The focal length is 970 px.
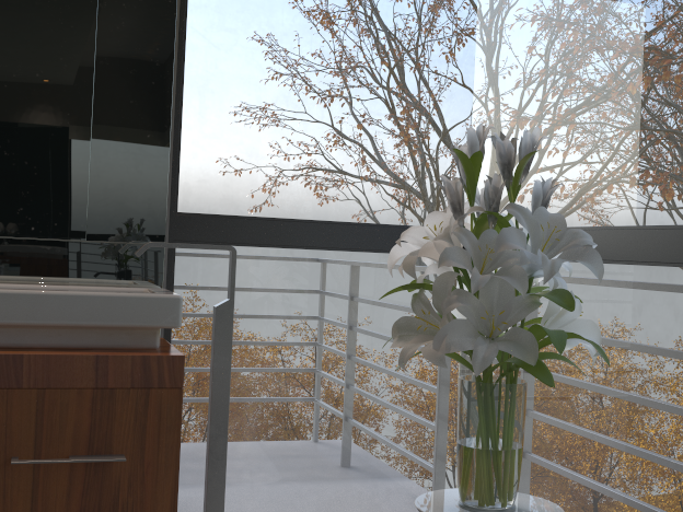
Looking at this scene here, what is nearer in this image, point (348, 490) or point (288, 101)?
point (288, 101)

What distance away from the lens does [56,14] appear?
2.79m

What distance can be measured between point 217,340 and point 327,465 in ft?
20.2

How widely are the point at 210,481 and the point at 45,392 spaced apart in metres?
0.55

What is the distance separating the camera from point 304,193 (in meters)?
5.61

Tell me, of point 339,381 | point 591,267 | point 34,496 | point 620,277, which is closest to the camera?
point 591,267

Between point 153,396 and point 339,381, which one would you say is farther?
point 339,381

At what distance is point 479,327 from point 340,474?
21.6 feet

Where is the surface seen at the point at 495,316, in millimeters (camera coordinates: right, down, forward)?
(303, 120, 1904)

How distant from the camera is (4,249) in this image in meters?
2.78

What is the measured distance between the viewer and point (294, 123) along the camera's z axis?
559 centimetres

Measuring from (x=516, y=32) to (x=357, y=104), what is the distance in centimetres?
107

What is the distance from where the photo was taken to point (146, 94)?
288 cm

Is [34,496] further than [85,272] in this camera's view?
No

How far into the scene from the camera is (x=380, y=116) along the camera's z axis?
5760mm

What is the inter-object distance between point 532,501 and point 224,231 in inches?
52.9

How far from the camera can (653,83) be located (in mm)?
11896

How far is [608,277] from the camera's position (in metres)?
4.41

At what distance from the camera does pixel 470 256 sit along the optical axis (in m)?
1.88

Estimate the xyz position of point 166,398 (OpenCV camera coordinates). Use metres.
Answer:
(-0.44, 0.36, 2.46)

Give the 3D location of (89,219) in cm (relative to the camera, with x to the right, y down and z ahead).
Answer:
(-73, -11, 284)

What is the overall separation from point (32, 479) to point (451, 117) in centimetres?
416

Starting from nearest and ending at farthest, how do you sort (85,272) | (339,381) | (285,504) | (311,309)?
(85,272) → (311,309) → (285,504) → (339,381)
